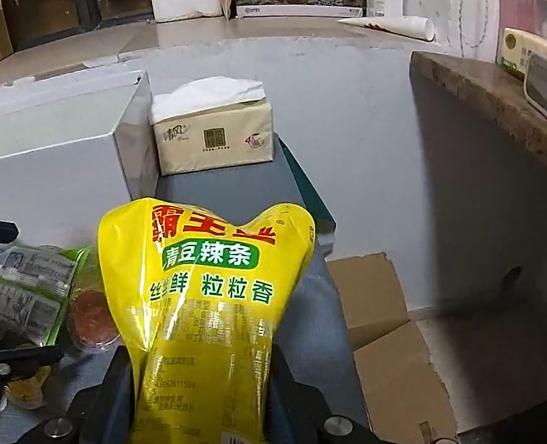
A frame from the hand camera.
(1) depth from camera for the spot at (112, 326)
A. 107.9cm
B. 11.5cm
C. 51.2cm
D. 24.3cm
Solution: D.
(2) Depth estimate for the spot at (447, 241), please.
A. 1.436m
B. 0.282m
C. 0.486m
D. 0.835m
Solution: D.
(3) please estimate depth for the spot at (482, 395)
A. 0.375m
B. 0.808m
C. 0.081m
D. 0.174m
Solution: B.
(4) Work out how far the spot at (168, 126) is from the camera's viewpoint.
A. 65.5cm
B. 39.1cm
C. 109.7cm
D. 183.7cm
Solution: B.
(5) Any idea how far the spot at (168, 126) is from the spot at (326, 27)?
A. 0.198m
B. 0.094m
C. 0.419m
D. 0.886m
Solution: C.
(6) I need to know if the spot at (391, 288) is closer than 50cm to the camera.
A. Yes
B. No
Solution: B.
